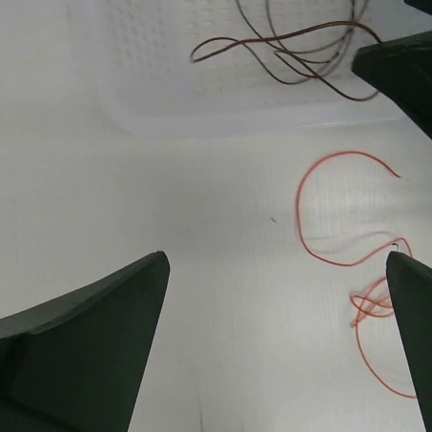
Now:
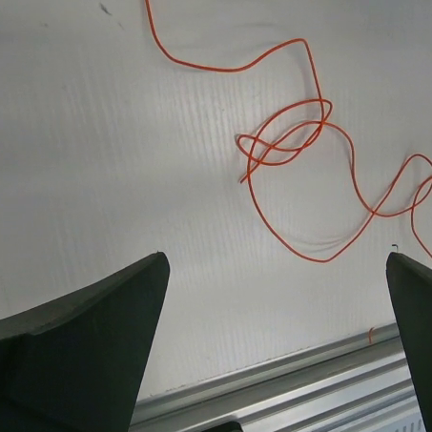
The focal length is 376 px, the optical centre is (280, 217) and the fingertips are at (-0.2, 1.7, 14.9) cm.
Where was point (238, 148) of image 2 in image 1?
[352, 303]
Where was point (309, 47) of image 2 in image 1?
[408, 243]
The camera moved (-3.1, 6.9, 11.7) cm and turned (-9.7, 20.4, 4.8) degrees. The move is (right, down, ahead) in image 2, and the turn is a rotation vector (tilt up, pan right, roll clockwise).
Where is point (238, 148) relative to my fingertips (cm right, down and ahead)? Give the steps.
In image 1: (352, 303)
Lens distortion: small
With the camera's turn undone = (352, 303) rotated by (9.7, -20.4, -4.8) degrees = (221, 236)
Disparity in y = 236 - 148 = 88 px
Pixels from centre = 236 - 217 = 19 px
Depth = (focal length * move down - pixels from centre * move ahead) / disparity = (376 * 6.9 - 19 * 11.7) / 88 = (2594.4 - 222.3) / 88 = 2372.1 / 88 = 27.0 cm
Right of the camera = (x - centre x) * depth / focal length = (238 - 280) * 27.0 / 376 = -3.0 cm
Down from the camera = (y - centre y) * depth / focal length = (148 - 217) * 27.0 / 376 = -5.0 cm
Offset = (right, down, depth) - fingertips = (-3.0, -5.0, 27.0) - (-0.2, 1.7, 14.9) = (-2.8, -6.7, 12.1) cm
Between the fingers? no
